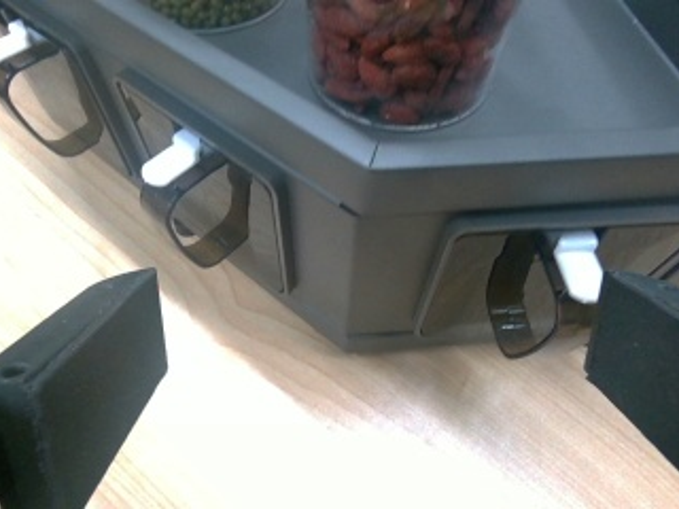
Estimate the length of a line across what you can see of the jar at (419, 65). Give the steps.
True size ≈ 5.6 cm
Endpoints: (312, 65), (493, 65)
Apparent size = 493 - 312 = 181 px
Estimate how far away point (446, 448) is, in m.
0.206
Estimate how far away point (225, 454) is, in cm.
20.3
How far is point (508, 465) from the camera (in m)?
0.203
